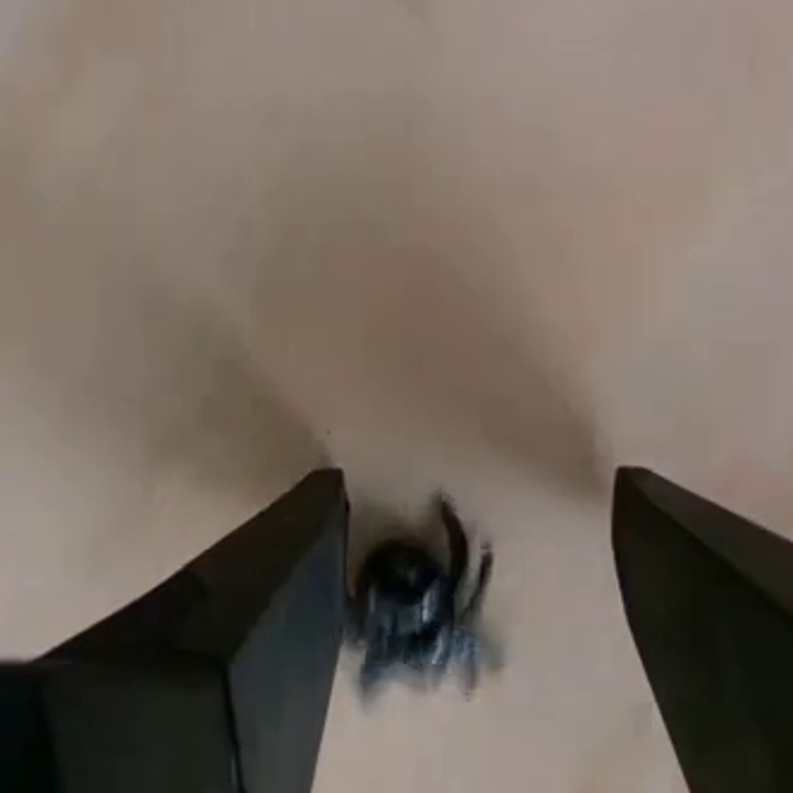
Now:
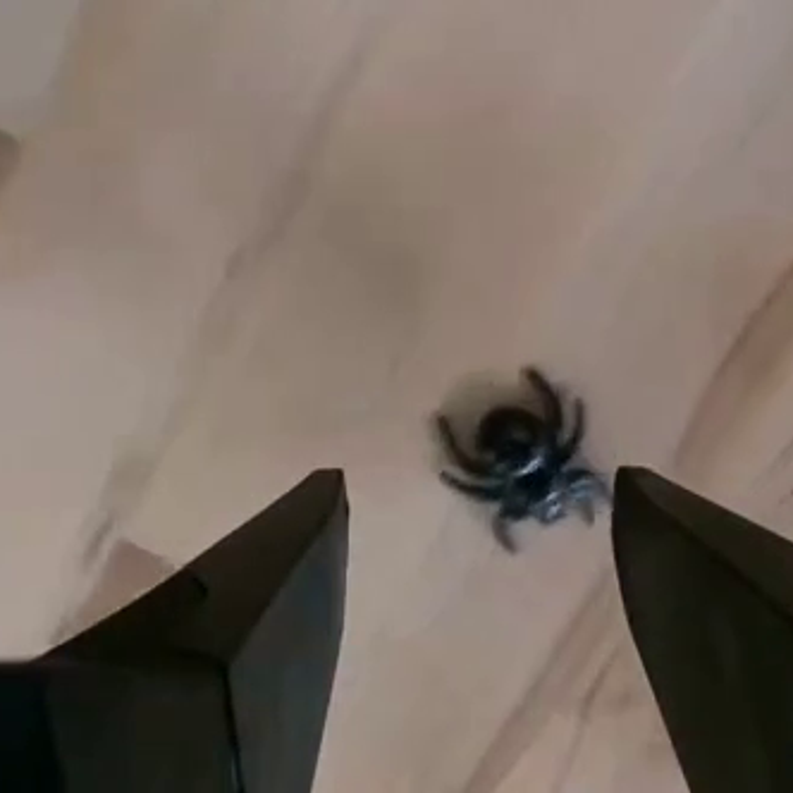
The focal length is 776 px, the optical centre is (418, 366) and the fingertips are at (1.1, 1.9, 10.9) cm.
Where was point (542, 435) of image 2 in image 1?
[437, 583]
